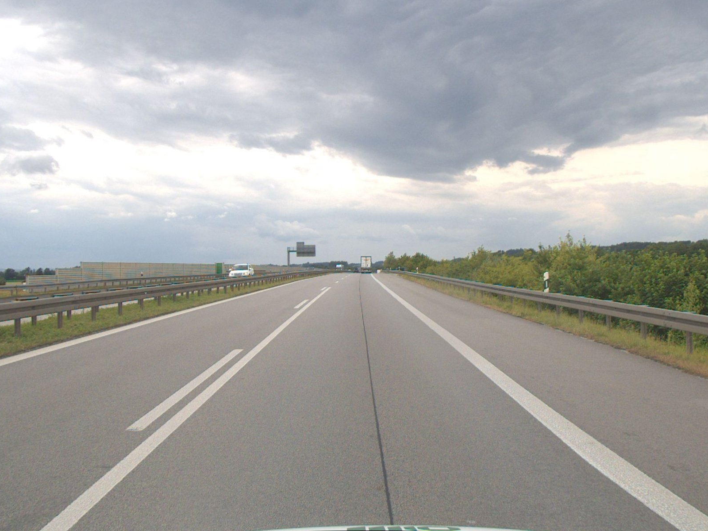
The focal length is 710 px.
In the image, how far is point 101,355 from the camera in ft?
38.5

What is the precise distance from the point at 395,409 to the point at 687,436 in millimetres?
2836

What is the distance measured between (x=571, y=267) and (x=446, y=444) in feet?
77.0

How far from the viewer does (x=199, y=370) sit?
10336 millimetres

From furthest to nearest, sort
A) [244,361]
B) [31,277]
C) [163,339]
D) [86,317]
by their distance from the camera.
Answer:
[31,277] > [86,317] > [163,339] > [244,361]

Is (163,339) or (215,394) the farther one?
(163,339)

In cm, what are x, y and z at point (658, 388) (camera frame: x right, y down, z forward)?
(388, 149, 905)

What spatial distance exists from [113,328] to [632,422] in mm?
12687

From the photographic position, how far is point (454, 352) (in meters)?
12.5

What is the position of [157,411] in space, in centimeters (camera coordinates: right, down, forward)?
(-203, 143, 742)

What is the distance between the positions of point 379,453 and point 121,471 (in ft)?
6.69

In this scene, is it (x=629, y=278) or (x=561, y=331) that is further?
(x=629, y=278)

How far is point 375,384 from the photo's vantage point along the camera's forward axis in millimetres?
9123

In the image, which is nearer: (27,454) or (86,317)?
(27,454)

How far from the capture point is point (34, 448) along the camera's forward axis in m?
5.94

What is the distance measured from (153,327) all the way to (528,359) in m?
9.29

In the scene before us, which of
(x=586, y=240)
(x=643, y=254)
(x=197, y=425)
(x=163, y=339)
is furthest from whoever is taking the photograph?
(x=586, y=240)

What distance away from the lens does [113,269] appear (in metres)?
68.8

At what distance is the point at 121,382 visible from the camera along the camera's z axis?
9.12 meters

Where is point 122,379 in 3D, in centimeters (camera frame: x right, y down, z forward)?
(-305, 142, 946)

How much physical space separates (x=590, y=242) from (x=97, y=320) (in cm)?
1915

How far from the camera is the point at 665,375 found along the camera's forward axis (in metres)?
10.0

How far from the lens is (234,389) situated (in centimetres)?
876
